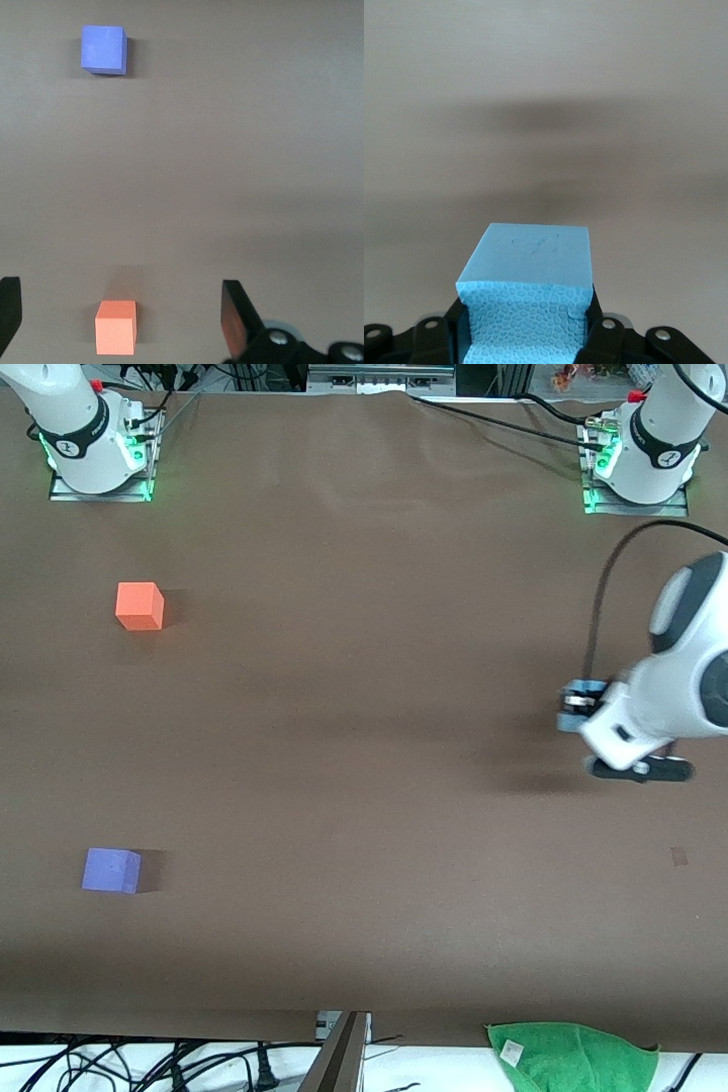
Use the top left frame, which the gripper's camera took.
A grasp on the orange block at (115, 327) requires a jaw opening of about 0.067 m.
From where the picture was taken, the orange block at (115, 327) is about 0.547 m away.
